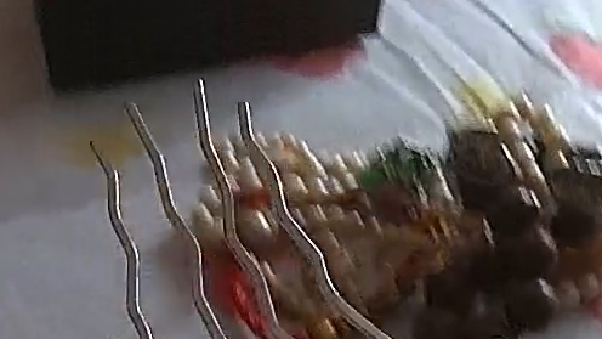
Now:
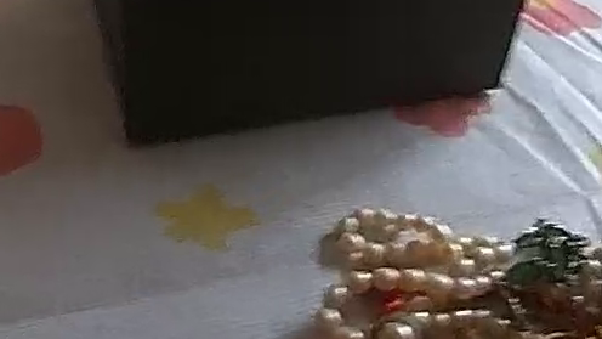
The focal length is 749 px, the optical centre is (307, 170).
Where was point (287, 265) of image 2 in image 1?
[176, 179]
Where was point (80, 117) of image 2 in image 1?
[12, 76]
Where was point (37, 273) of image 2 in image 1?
out of view
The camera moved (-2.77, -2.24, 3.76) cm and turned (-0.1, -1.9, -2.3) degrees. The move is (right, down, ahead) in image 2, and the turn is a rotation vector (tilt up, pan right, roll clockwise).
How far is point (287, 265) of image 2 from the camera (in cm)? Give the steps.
Match in image 1: (176, 179)
Lens distortion: small
Corrected for the turn = (176, 179) rotated by (0.1, 1.9, 2.3) degrees = (201, 173)
Shift in y = 173 - 265 = -92 px
Pixels from centre = 173 - 170 = 3 px
Depth = (focal length × move down - pixels from centre × move ahead) / shift = (749 × (-2.24) - 3 × 3.76) / (-92) = (-1677.76 - 11.28) / (-92) = -1689.04 / (-92) = 18.4 cm
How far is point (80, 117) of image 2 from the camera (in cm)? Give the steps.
Match in image 1: (12, 76)
Lens distortion: too large to triangulate
Depth by eye ≈ 22.3 cm
